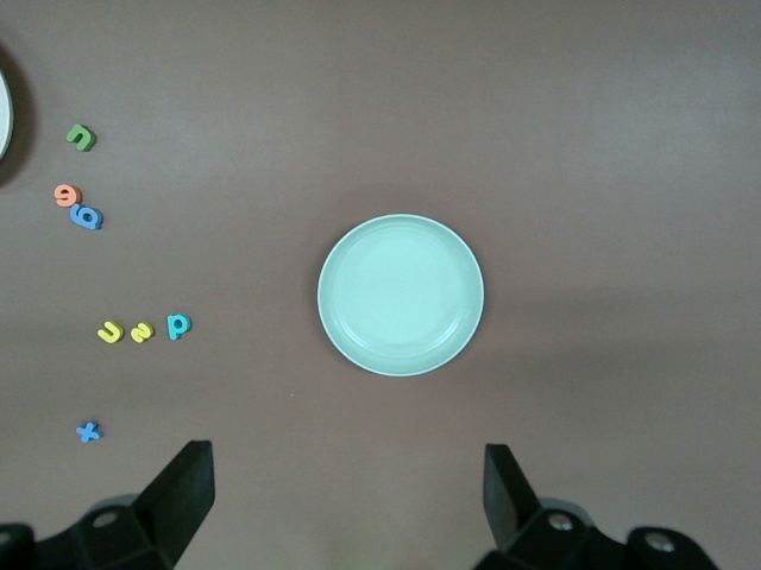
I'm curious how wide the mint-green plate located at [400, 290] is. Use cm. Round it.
20 cm
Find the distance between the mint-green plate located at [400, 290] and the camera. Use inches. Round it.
22 in
